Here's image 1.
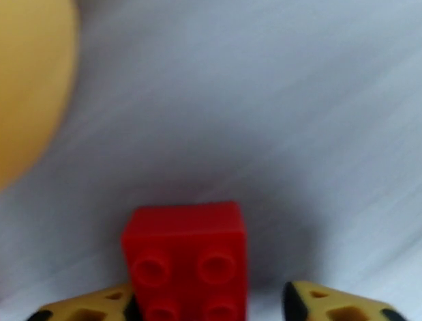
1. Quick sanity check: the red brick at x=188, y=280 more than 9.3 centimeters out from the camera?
no
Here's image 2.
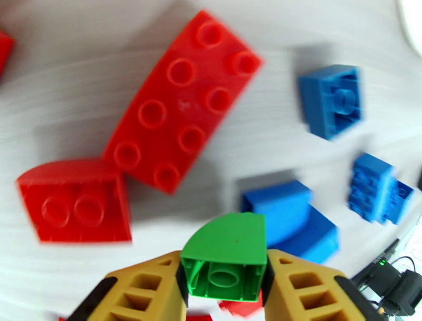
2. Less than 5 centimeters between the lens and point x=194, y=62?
no
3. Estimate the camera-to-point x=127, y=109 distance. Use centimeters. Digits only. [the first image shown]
7.7
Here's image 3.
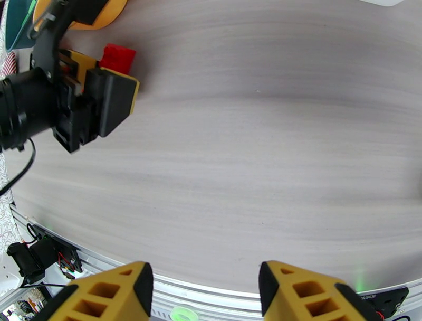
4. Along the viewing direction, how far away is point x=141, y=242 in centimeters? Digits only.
28.0
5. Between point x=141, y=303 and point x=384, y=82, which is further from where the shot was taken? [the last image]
point x=384, y=82
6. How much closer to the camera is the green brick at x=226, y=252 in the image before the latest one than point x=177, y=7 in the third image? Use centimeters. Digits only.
11.0
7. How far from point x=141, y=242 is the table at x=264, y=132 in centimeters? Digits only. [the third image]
21.4
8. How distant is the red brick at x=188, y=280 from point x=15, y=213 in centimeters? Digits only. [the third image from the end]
6.9
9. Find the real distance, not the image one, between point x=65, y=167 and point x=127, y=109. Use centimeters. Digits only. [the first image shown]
2.8
